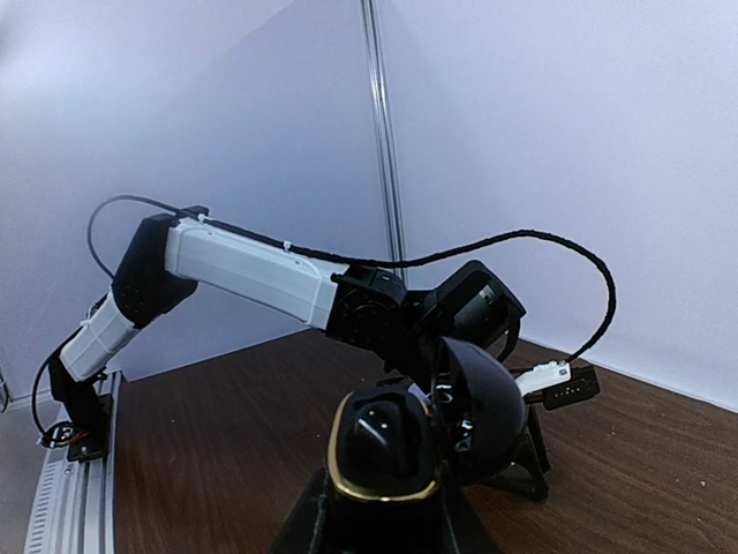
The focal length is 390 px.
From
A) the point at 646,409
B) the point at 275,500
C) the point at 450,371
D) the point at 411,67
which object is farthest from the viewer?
the point at 411,67

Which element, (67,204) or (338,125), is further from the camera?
(338,125)

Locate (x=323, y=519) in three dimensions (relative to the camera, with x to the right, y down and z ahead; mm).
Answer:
(-10, 47, 64)

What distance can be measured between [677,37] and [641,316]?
411 millimetres

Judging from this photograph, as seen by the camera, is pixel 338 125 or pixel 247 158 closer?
pixel 247 158

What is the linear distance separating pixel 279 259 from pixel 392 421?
28.5cm

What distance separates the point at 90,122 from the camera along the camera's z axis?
592 mm

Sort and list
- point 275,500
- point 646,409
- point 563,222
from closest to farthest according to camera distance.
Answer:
point 275,500 → point 646,409 → point 563,222

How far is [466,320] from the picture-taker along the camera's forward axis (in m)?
0.330

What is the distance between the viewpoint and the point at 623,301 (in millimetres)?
524

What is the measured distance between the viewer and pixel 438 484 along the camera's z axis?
66mm

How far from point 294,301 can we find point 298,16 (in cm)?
77.4

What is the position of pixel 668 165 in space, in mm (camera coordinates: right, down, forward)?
(403, -149, 419)

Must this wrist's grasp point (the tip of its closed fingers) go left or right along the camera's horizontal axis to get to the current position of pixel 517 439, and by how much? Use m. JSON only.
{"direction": "right", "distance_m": 0.029}

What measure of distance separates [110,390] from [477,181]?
0.839 m

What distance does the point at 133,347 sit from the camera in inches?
28.10

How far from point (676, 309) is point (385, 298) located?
17.45 inches

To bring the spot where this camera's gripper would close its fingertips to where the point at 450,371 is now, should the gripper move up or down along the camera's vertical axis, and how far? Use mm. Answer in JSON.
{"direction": "up", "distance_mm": 31}

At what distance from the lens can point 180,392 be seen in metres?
0.612

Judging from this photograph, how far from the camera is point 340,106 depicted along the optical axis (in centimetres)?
87.9

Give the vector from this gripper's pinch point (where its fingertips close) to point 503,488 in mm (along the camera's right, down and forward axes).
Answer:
(121, 149, 229)

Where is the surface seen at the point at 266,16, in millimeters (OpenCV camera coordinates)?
(-246, -587, 737)

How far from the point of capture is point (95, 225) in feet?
2.097

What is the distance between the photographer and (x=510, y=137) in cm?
64.6

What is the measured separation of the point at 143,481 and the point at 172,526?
0.336 ft

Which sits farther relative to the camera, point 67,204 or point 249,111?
point 249,111

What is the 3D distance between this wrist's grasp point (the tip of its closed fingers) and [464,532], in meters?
0.036
